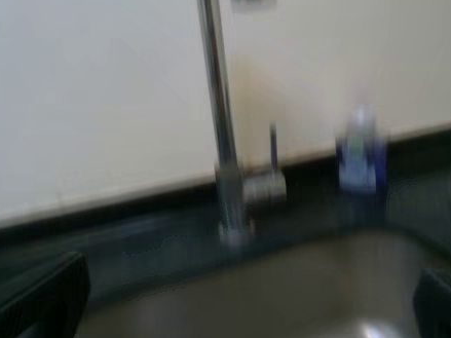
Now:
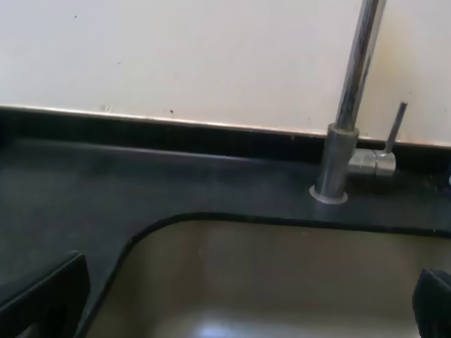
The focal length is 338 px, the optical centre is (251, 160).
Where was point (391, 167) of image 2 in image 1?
[283, 185]
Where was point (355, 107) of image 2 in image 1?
[232, 142]
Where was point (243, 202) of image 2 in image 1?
[156, 266]
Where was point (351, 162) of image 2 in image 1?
[245, 193]
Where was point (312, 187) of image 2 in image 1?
[221, 226]
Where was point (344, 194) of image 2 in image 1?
[251, 222]
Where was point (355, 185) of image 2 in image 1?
[261, 210]
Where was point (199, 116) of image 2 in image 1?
[90, 192]
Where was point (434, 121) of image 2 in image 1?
[311, 130]
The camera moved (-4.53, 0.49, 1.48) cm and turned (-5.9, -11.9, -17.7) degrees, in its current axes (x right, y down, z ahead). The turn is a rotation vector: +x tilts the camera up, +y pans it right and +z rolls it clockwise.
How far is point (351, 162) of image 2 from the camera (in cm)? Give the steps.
Same point in image 1: (245, 193)
Lens distortion: small
Without the rotation = (245, 193) rotated by (5.9, 11.9, 17.7) degrees = (310, 166)
Parallax in x = 310 - 351 = -41 px
Pixels from centre = 310 - 251 = 59 px
Depth = (focal length * move right - pixels from centre * move ahead) / parallax = (338 * (-4.53) - 59 * 1.48) / (-41) = (-1531.14 - 87.32) / (-41) = -1618.46 / (-41) = 39.5 cm
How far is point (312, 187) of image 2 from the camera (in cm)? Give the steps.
Same point in image 1: (221, 226)
Lens distortion: small
Without the rotation = (221, 226) rotated by (5.9, 11.9, 17.7) degrees = (277, 189)
Parallax in x = 277 - 312 = -35 px
Pixels from centre = 277 - 251 = 26 px
Depth = (focal length * move right - pixels from centre * move ahead) / parallax = (338 * (-4.53) - 26 * 1.48) / (-35) = (-1531.14 - 38.48) / (-35) = -1569.62 / (-35) = 44.8 cm
